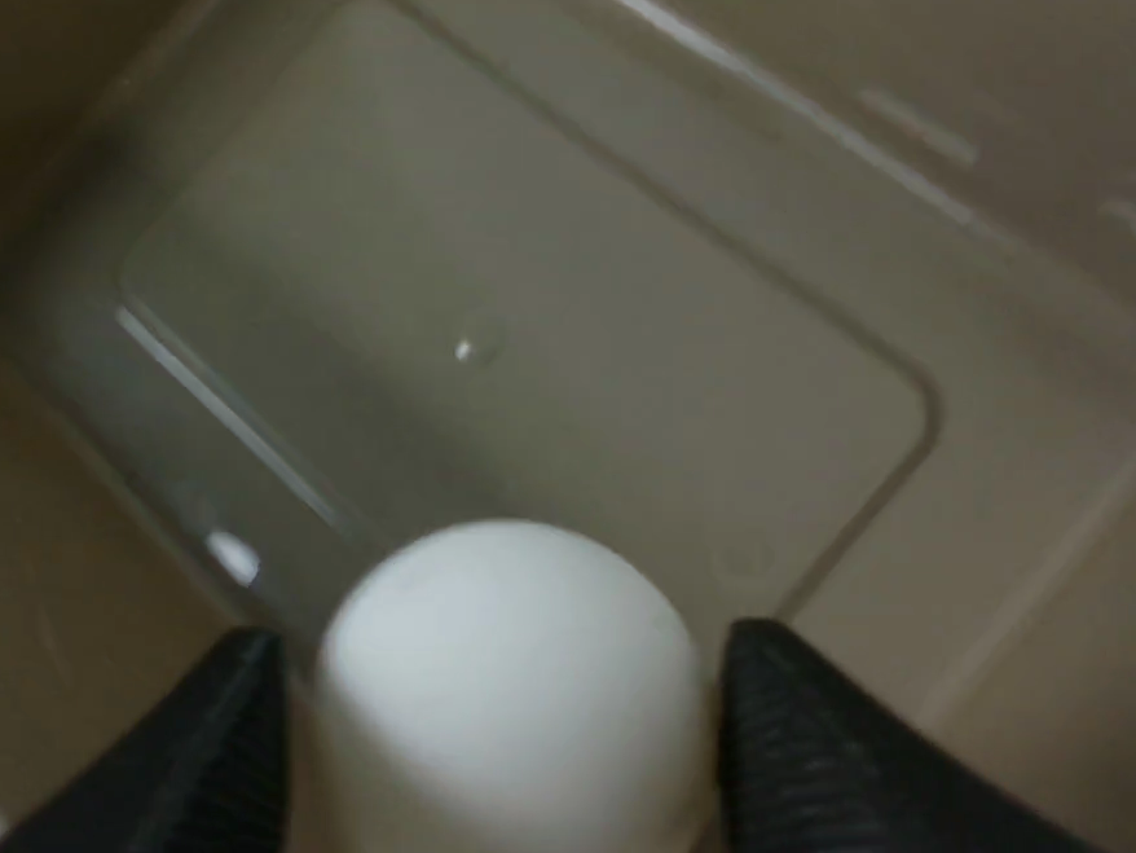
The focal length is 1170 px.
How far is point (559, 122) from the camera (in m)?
0.282
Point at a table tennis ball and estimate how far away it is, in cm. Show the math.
Pixel: (514, 686)
Edge pixels: (315, 686), (707, 686)
Size in pixels = 707 − 315 = 392 px
Actual size ≈ 3.7 cm
Distance = focal length × actual size / size in pixels = 1170 × 3.7 / 392 = 11.0 cm
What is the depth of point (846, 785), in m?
0.084
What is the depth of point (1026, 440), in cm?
23.6
